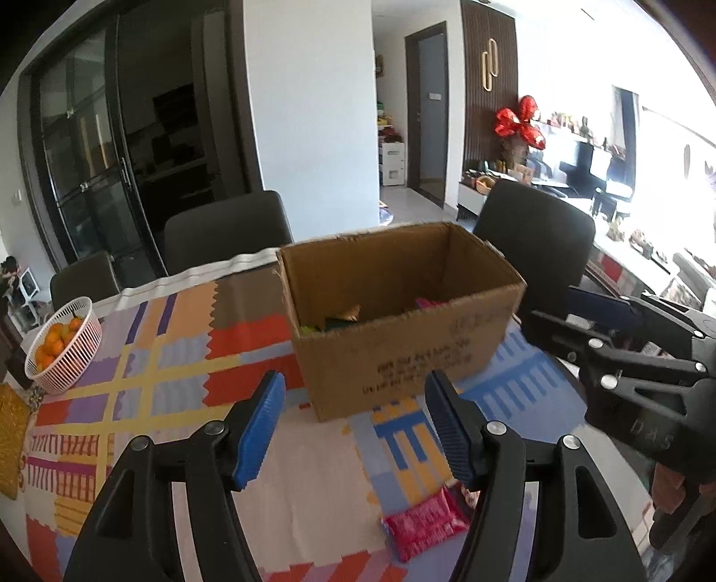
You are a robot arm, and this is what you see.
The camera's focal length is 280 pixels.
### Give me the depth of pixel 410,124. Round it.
Looks like 288 cm.

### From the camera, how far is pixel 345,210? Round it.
142 cm.

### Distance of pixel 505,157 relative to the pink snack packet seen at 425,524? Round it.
Somewhere around 290 cm.

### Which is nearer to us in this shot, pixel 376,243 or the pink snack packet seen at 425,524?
The pink snack packet seen at 425,524 is closest.

